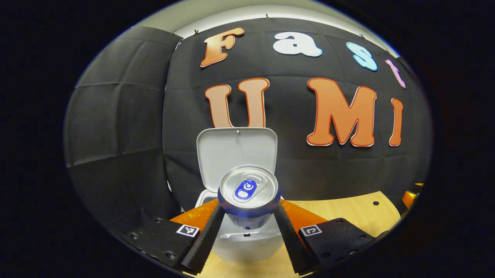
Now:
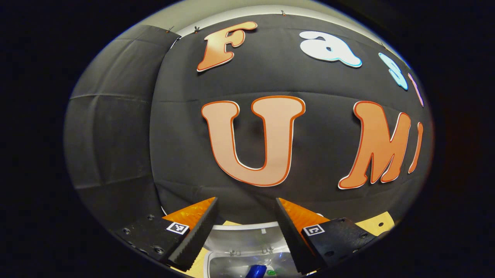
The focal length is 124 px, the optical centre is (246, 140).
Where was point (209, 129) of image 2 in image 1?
[210, 105]
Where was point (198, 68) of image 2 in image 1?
[201, 65]
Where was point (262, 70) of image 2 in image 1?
[245, 64]
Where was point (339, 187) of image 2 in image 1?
[308, 142]
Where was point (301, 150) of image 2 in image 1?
[273, 113]
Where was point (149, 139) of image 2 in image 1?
[162, 118]
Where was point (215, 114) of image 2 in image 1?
[214, 94]
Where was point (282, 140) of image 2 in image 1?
[259, 106]
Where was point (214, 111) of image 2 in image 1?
[213, 92]
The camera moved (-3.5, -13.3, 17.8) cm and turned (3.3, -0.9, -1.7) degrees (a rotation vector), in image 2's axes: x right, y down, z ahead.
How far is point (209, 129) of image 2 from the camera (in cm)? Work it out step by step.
In image 1: (210, 105)
Lens distortion: too large to triangulate
Depth by eye ≈ 44.4 cm
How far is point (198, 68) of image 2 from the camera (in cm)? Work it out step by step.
In image 1: (201, 65)
Lens distortion: too large to triangulate
Depth by eye ≈ 44.0 cm
